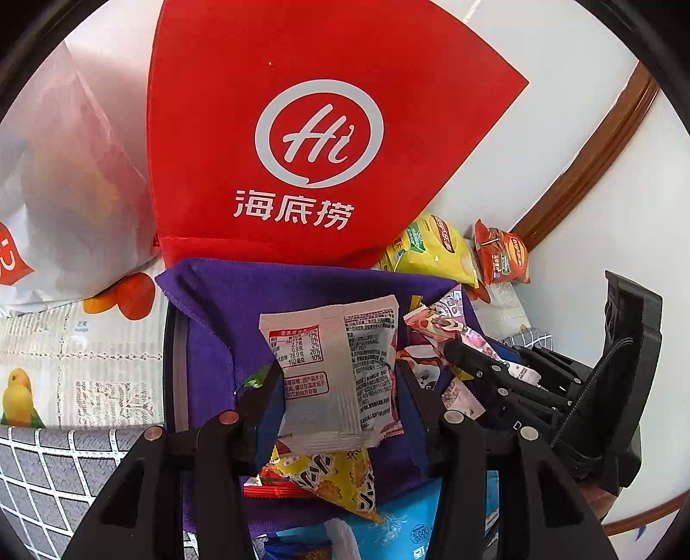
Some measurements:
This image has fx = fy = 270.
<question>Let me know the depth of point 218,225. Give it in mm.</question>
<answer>191 mm</answer>
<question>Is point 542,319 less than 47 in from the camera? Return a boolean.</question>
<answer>true</answer>
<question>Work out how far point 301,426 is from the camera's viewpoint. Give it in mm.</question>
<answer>105 mm</answer>
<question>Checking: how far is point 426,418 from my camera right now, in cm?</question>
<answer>7.3 cm</answer>
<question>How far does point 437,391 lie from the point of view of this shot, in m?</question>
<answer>0.257 m</answer>
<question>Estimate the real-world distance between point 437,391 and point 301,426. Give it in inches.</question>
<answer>7.8 in</answer>
